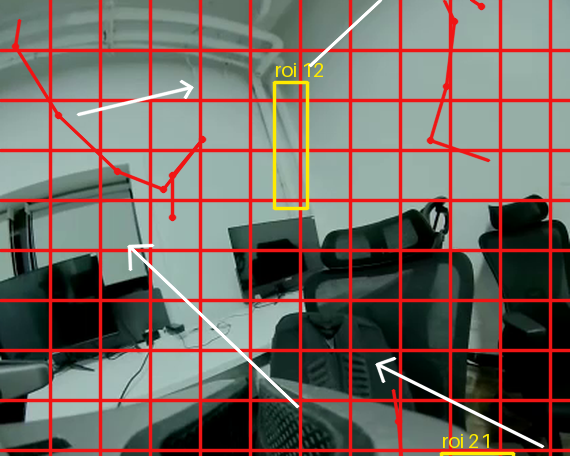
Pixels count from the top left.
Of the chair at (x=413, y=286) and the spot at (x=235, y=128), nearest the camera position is the chair at (x=413, y=286).
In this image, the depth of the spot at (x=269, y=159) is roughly 183.4 cm.
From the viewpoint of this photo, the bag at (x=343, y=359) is 43.9 cm away.
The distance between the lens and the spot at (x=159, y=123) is 133.0 cm.
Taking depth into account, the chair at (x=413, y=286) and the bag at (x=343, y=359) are 29.8 cm apart.
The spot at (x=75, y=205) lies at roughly 98.4 cm from the camera.
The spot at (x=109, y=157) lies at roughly 104.7 cm from the camera.
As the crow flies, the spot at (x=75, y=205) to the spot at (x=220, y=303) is 121.9 cm.
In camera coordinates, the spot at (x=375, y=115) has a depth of 154.8 cm.
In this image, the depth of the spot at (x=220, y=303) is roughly 119.0 cm.
